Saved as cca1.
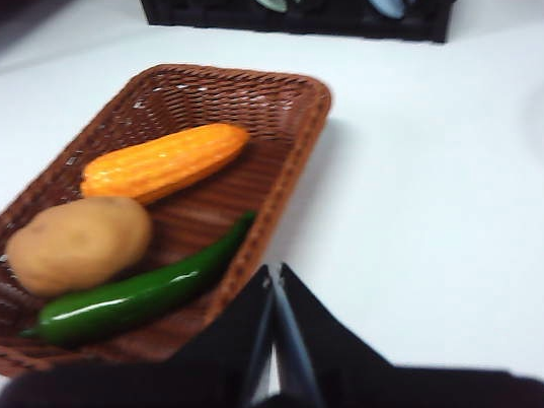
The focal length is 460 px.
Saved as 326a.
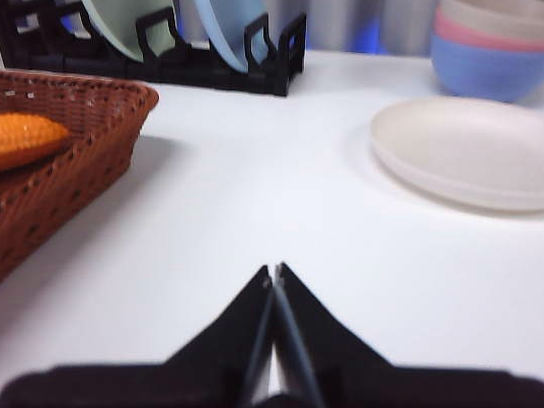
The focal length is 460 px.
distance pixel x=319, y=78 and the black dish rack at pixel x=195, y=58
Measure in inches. around 7.3 inches
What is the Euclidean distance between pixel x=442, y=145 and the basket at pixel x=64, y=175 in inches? around 13.7 inches
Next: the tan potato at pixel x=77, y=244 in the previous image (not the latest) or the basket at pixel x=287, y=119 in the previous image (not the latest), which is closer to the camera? the tan potato
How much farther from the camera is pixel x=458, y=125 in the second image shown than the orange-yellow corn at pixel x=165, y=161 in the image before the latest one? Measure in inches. 4.9 inches
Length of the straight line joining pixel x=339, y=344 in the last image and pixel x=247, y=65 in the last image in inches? around 21.3 inches
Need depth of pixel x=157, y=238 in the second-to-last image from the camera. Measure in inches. around 14.4 inches
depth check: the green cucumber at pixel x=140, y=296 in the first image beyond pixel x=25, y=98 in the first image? no
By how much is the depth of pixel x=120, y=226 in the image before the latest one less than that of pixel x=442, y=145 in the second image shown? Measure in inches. 6.0 inches
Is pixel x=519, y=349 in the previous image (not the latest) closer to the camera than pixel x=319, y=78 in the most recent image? yes
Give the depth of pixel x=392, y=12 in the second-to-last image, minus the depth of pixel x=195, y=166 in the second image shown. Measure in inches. 3.8 inches
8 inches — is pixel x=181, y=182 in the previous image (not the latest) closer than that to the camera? no
